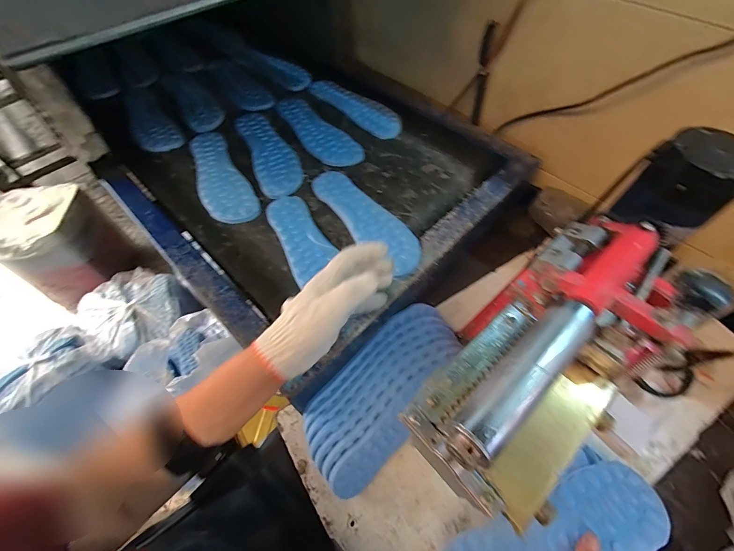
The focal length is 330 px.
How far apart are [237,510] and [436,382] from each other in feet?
1.012

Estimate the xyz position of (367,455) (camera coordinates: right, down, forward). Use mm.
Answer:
(1, 226, 419)

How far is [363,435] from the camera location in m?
0.422

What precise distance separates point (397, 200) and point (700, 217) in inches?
14.90

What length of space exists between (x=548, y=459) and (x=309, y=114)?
69.4 cm

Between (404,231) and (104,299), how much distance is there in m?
0.999

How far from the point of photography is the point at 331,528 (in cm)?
41.5

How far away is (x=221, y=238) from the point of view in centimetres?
52.6

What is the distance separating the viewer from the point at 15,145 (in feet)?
4.597

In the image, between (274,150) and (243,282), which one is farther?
(274,150)

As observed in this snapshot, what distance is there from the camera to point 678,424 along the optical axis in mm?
464

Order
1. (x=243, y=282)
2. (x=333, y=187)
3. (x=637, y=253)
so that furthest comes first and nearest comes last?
(x=333, y=187)
(x=243, y=282)
(x=637, y=253)

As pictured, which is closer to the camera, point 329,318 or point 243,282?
point 329,318

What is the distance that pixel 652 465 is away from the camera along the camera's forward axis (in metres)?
0.443

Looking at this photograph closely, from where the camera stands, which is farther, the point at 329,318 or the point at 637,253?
the point at 637,253

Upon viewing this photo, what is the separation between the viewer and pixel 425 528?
41.2 centimetres

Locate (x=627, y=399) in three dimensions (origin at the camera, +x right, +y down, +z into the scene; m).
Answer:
(0.374, 0.177, 0.477)

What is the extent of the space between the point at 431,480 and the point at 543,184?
538 millimetres

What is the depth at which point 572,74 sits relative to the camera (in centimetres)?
53.4

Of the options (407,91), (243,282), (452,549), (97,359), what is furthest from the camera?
(97,359)

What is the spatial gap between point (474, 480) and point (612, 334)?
0.606 ft

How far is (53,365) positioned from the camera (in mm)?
894

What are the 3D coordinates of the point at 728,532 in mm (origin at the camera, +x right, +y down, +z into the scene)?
(464, 329, 427)
